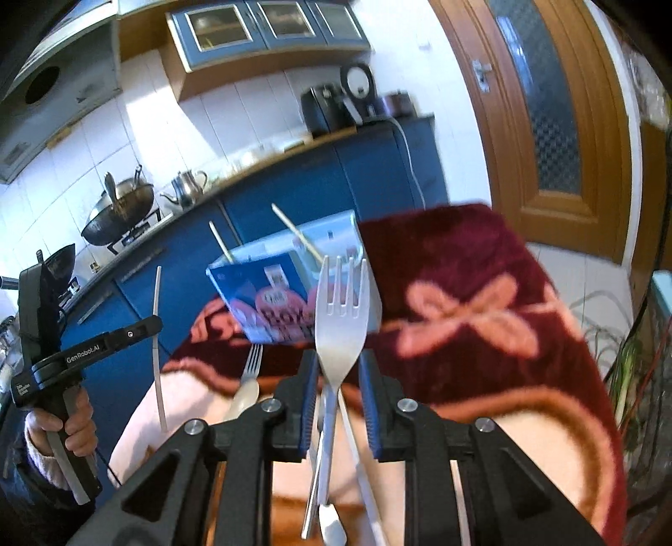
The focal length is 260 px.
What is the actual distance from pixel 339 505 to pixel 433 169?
4.971ft

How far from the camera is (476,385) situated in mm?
177

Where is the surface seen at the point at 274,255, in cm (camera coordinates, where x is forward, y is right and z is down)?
(23.8, -5.9, -3.4)

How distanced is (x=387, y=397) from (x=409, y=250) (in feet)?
1.090

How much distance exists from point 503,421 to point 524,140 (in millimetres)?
1353

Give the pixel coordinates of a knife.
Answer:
(331,524)

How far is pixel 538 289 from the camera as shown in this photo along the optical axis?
235mm

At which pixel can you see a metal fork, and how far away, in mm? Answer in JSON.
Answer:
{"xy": [251, 363], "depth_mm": 294}

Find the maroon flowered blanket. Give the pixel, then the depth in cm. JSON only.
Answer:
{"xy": [482, 336], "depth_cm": 21.0}

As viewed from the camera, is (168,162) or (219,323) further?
(168,162)

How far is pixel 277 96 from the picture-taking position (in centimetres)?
108.9

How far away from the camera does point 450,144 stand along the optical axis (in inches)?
46.93

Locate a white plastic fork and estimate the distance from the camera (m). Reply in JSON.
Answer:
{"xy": [341, 311], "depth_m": 0.130}

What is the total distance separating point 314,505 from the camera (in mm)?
140

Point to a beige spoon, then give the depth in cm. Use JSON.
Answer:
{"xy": [246, 397], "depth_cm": 24.4}

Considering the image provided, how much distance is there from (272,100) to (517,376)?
4.982 ft

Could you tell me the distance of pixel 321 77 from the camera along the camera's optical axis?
1190 millimetres

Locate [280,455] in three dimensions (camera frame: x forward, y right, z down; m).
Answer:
(0.064, -0.017, 0.048)

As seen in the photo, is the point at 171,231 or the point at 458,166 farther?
the point at 458,166

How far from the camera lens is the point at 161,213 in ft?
3.020

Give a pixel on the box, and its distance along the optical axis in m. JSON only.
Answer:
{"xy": [276, 294], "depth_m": 0.264}

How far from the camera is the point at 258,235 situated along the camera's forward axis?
0.756 meters

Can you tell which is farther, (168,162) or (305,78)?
(305,78)
